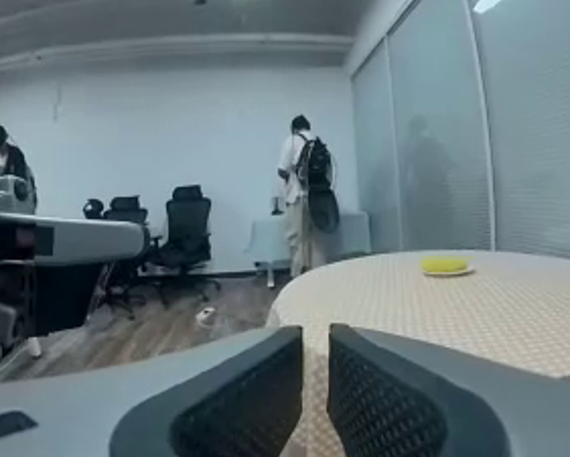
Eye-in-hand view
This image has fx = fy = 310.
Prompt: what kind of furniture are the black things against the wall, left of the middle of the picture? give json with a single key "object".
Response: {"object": "office chairs"}

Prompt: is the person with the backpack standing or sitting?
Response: they're standing up.

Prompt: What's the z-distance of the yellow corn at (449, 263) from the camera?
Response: Approx. 0.96 meters.

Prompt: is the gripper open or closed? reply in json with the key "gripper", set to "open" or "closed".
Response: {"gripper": "open"}

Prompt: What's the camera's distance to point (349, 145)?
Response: Approx. 3.55 meters.

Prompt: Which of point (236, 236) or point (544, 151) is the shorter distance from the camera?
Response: Point (544, 151).

